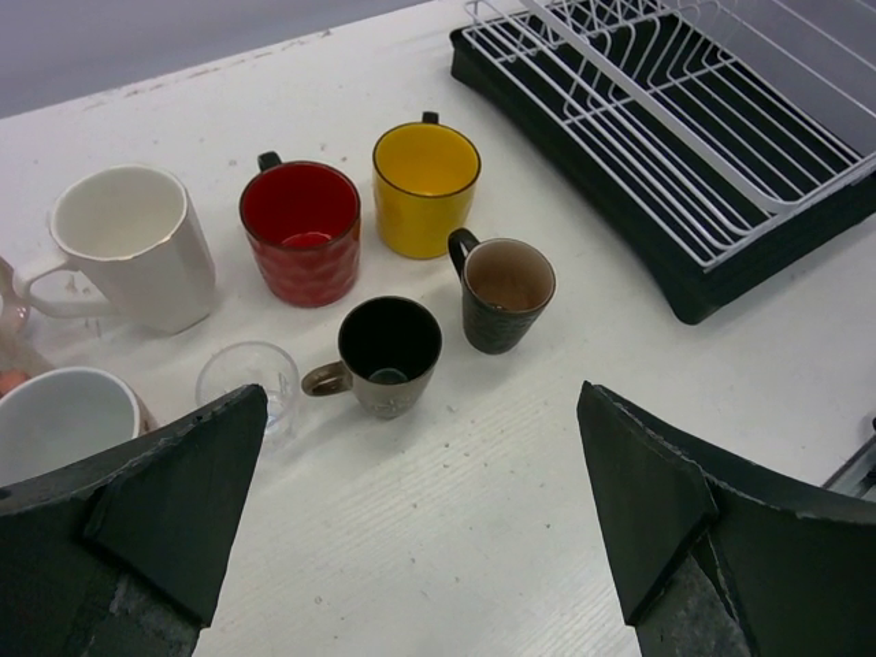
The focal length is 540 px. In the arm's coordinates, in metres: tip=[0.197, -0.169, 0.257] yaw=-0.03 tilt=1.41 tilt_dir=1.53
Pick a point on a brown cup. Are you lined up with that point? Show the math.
Brown cup: at (388, 336)
Where the gripper would land if lowered straight down: (397, 566)
Error right in the picture ≈ -0.014 m
Error up in the picture ≈ 0.145 m
Picture right, in the arm's axes = (cos(yaw), sin(yaw)) = (cos(-0.03), sin(-0.03)) = (1.000, -0.030)
Picture up, in the arm's axes = (-sin(yaw), cos(yaw)) = (0.030, 1.000)
Move = error right × picture right + error up × picture up = -0.014 × (1.000, -0.030) + 0.145 × (0.030, 1.000) = (-0.010, 0.145) m
Target = tip + move = (0.197, -0.169) + (-0.010, 0.145) = (0.187, -0.024) m
Distance to move = √((-0.010)² + 0.145²) = 0.145 m
Lined up (within 0.02 m)? 0.145 ≥ 0.02, so no
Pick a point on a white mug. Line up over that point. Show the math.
White mug: at (123, 226)
Where the gripper would land if lowered straight down: (397, 566)
Error right in the picture ≈ -0.203 m
Error up in the picture ≈ 0.205 m
Picture right, in the arm's axes = (cos(yaw), sin(yaw)) = (cos(-0.03), sin(-0.03)) = (1.000, -0.030)
Picture up, in the arm's axes = (-sin(yaw), cos(yaw)) = (0.030, 1.000)
Move = error right × picture right + error up × picture up = -0.203 × (1.000, -0.030) + 0.205 × (0.030, 1.000) = (-0.197, 0.211) m
Target = tip + move = (0.197, -0.169) + (-0.197, 0.211) = (0.000, 0.042) m
Distance to move = √((-0.197)² + 0.211²) = 0.289 m
Lined up before moving (within 0.02 m)? 0.289 ≥ 0.02, so no
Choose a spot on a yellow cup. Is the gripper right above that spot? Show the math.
Yellow cup: at (427, 164)
Where the gripper would land if lowered straight down: (397, 566)
Error right in the picture ≈ 0.012 m
Error up in the picture ≈ 0.325 m
Picture right, in the arm's axes = (cos(yaw), sin(yaw)) = (cos(-0.03), sin(-0.03)) = (1.000, -0.030)
Picture up, in the arm's axes = (-sin(yaw), cos(yaw)) = (0.030, 1.000)
Move = error right × picture right + error up × picture up = 0.012 × (1.000, -0.030) + 0.325 × (0.030, 1.000) = (0.022, 0.325) m
Target = tip + move = (0.197, -0.169) + (0.022, 0.325) = (0.219, 0.156) m
Distance to move = √(0.022² + 0.325²) = 0.326 m
Lined up (within 0.02 m)? 0.326 ≥ 0.02, so no
